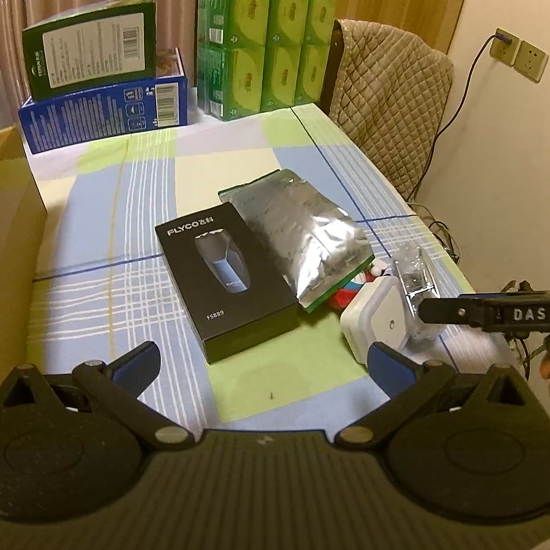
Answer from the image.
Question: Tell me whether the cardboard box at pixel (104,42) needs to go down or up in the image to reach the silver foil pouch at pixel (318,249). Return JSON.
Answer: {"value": "down"}

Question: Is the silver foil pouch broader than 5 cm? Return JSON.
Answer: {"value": true}

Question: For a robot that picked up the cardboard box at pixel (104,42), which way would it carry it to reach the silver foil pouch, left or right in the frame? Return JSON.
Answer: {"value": "right"}

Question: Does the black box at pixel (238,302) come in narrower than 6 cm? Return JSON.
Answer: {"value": false}

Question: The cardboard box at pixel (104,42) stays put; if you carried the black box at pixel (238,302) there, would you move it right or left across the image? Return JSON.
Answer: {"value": "left"}

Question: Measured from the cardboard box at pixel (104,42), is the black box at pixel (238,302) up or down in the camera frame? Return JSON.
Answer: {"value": "down"}

